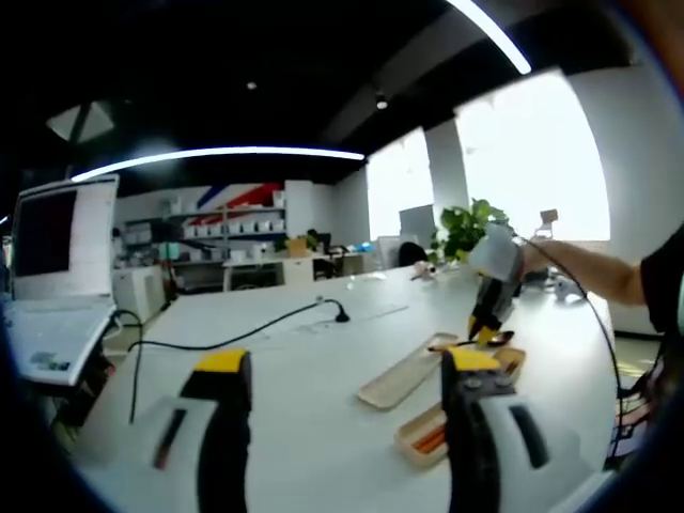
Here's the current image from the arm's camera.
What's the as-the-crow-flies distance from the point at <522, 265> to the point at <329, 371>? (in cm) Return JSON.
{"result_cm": 33.8}
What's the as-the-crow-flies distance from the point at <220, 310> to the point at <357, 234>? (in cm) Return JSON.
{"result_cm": 424.2}
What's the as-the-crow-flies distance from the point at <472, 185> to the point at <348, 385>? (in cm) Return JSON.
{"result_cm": 274.0}
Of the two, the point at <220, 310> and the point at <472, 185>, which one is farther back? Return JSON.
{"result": "point at <472, 185>"}
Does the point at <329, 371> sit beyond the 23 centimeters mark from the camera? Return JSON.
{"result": true}
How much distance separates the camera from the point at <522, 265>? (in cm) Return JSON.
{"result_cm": 26.0}
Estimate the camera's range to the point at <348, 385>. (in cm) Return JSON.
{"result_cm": 27.4}
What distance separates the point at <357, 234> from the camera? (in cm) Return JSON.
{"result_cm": 478.5}
